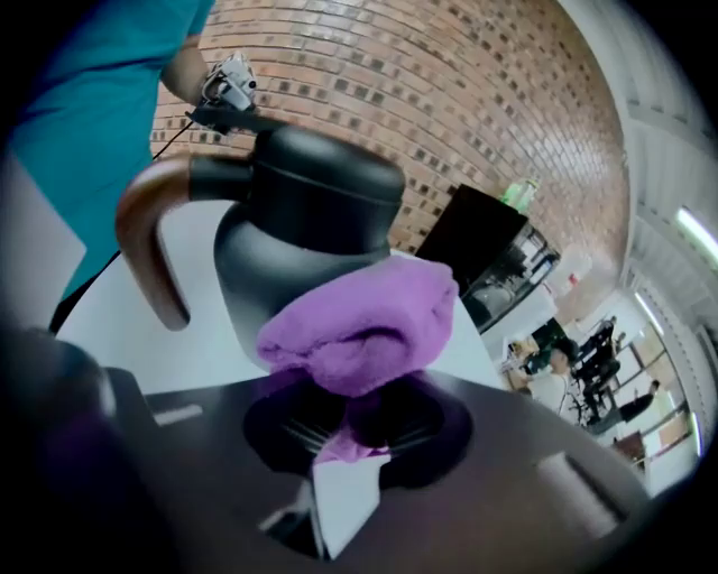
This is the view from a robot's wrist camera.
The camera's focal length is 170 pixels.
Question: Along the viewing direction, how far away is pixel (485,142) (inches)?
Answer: approx. 19.9 inches

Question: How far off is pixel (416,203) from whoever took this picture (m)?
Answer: approx. 0.716 meters

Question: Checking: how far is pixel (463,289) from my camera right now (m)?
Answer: approx. 0.530 meters

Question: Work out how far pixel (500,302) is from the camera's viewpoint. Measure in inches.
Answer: approx. 23.1 inches

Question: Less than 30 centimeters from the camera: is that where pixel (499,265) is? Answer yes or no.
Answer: no

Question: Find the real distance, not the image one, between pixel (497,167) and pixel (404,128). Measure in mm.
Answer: approx. 481 millimeters

